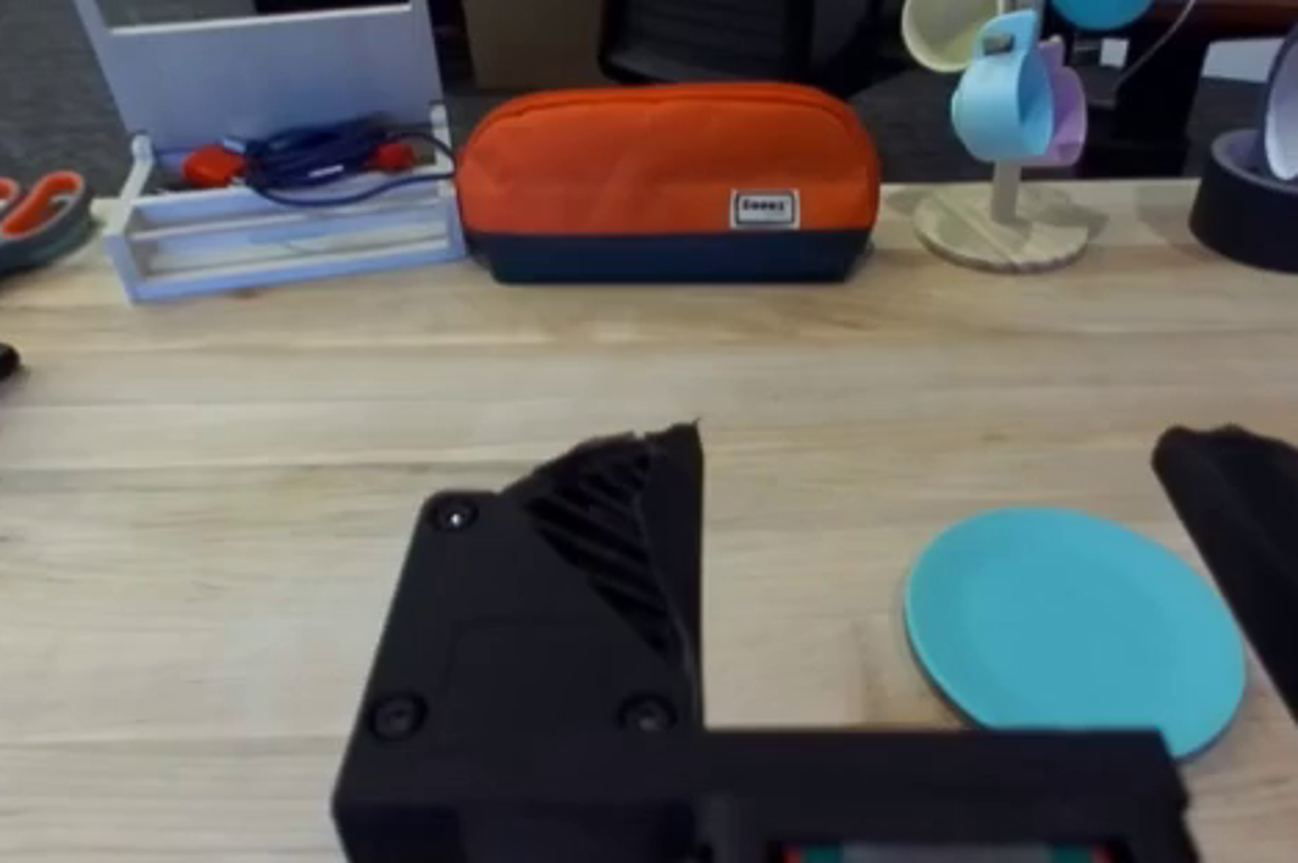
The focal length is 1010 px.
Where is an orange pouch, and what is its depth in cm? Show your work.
Position in the image: (660, 183)
Endpoints: (458, 182), (878, 182)
Size in the image = 878 − 458 = 420 px
True size ≈ 23.1 cm
Depth = focal length × true size / size in the image = 1010 × 23.1 / 420 = 55.5 cm
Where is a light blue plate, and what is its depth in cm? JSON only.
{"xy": [1072, 629], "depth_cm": 36.2}
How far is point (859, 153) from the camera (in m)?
0.547
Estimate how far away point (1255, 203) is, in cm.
55.5
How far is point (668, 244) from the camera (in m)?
0.555
